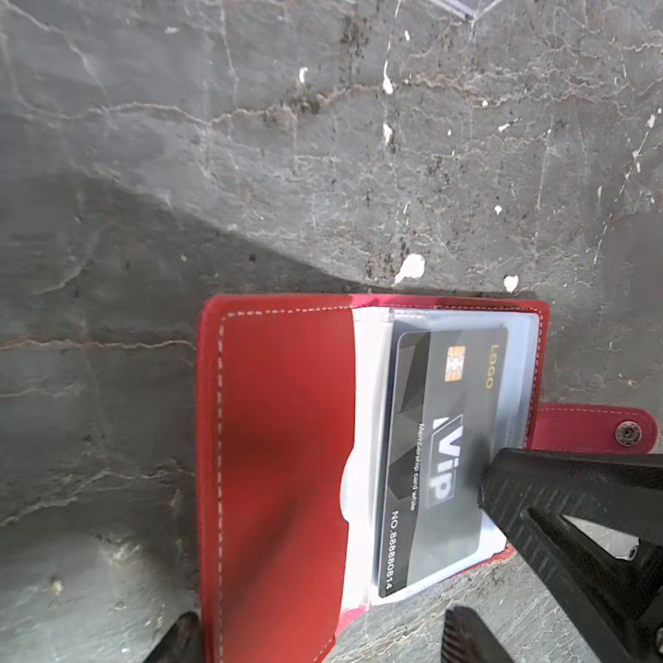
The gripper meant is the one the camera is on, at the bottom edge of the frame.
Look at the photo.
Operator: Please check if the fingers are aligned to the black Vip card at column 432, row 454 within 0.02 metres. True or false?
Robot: false
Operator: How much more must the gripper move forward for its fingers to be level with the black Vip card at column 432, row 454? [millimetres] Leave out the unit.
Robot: 67
